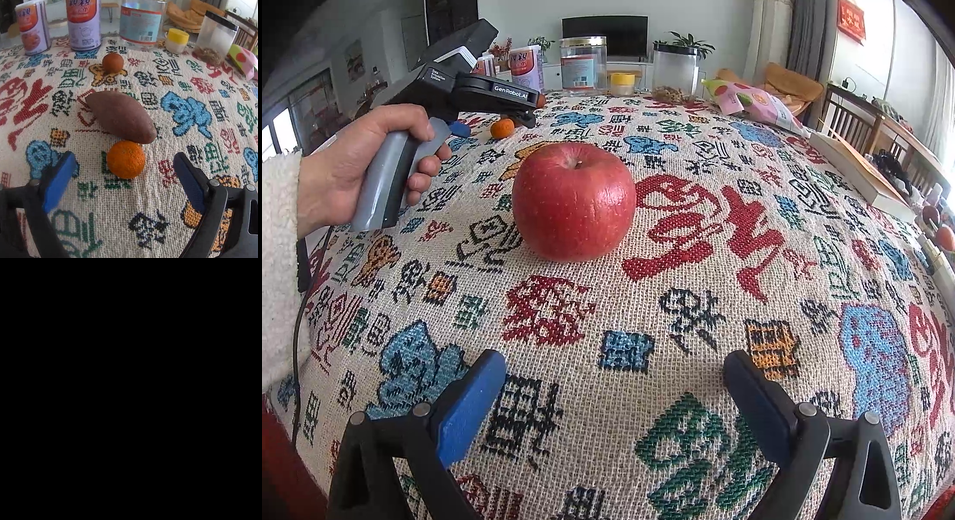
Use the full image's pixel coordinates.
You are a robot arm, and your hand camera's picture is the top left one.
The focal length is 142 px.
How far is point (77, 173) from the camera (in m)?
0.11
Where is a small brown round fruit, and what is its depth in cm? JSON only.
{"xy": [113, 63], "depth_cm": 18.5}
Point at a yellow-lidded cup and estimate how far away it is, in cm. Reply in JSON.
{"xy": [177, 40], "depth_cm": 24.1}
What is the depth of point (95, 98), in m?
0.14
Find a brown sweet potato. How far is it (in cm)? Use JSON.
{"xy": [121, 119], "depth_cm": 11.6}
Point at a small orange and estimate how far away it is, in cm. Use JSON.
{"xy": [126, 160], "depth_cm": 10.2}
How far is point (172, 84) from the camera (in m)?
0.19
